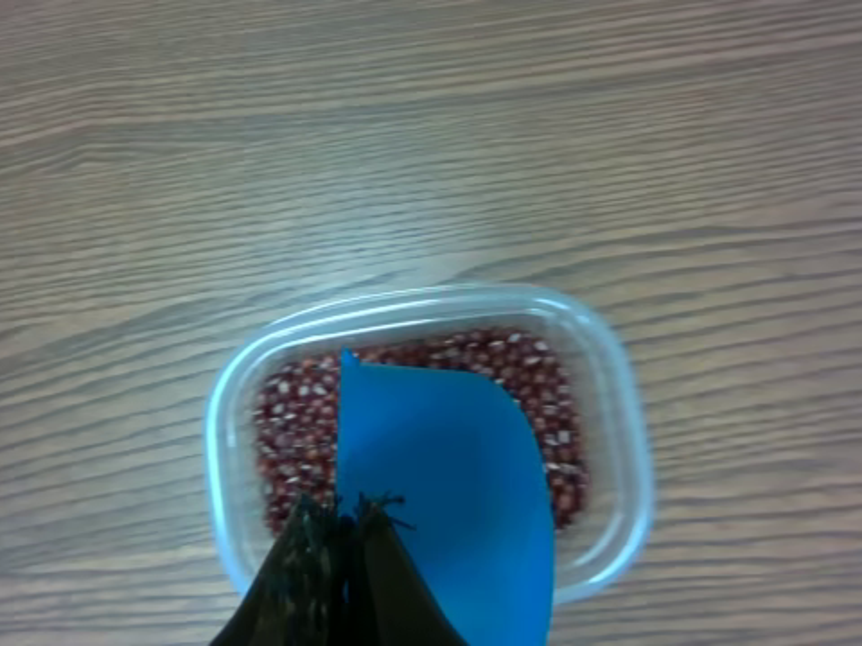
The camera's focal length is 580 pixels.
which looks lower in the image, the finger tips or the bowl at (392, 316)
The finger tips
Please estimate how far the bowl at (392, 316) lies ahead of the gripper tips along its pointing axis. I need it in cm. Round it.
13 cm
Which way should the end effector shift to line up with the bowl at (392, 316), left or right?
Right
